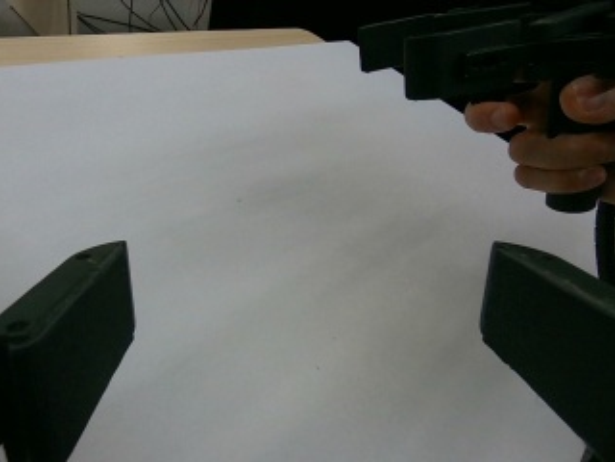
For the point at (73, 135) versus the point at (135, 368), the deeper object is the point at (73, 135).
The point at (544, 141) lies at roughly 232 mm from the camera.
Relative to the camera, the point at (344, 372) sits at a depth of 249 mm.
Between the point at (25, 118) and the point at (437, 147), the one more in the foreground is the point at (25, 118).
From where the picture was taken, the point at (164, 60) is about 445 mm away.
